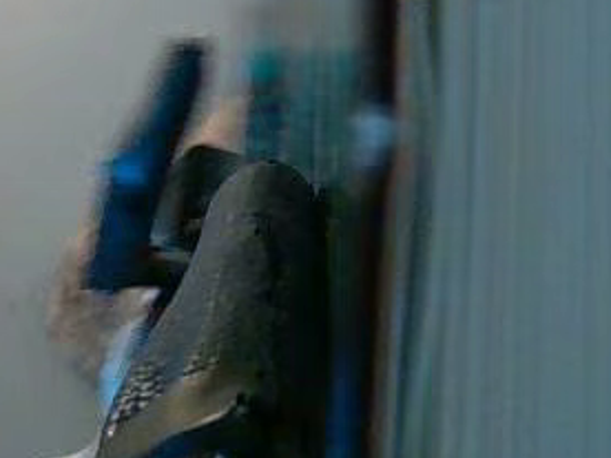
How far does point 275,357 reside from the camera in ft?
0.225

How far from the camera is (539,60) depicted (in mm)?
69

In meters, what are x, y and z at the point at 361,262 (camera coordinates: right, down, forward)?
(0.004, 0.002, 0.068)

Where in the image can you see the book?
(523, 155)

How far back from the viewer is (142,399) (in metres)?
0.068

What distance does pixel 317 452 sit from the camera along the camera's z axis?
0.223ft

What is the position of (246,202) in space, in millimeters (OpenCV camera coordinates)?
(-6, -2, 84)

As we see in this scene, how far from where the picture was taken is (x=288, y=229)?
8.0cm

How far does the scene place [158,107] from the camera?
24.4 cm

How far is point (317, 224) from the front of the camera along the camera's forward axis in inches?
3.22

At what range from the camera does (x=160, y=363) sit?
7.0cm
